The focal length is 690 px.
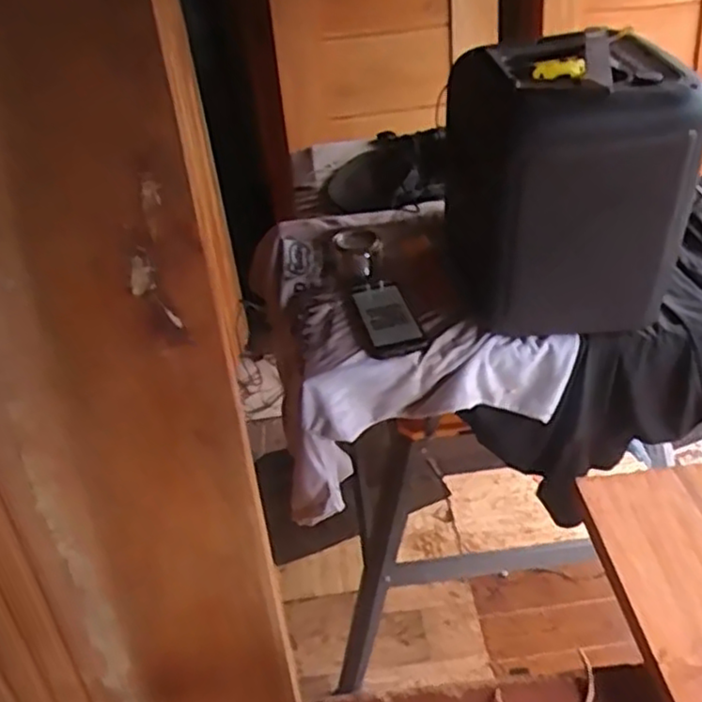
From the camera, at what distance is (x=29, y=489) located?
59.0 centimetres

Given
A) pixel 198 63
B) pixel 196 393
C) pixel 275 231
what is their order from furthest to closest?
pixel 198 63, pixel 275 231, pixel 196 393

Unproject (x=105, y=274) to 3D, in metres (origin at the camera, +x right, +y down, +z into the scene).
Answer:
(-0.175, -0.055, 0.493)

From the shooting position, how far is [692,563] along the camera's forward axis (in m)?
0.628

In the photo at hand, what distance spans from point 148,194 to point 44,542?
13.45 inches

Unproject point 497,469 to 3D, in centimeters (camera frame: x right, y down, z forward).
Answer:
(39.3, 31.6, 186.3)

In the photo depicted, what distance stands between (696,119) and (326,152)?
791mm

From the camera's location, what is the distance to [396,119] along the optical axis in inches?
74.18

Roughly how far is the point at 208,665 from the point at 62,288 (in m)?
0.440

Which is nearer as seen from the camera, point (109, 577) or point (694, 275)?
point (109, 577)

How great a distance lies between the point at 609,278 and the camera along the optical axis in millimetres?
813

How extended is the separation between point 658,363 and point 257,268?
0.611 meters

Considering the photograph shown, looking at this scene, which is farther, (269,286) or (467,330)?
(269,286)

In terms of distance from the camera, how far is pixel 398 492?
1.247m

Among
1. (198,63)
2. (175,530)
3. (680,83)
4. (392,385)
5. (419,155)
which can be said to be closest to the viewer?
(175,530)

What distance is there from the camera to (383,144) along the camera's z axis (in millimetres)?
1334

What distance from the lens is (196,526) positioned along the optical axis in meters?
0.622

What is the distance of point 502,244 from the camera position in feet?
2.645

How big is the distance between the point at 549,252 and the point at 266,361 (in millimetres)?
1441

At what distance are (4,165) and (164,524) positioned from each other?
32.4 cm

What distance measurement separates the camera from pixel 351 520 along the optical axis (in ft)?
5.496

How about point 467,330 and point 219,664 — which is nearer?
point 219,664

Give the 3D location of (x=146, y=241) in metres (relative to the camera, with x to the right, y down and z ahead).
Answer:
(-0.144, -0.077, 0.486)
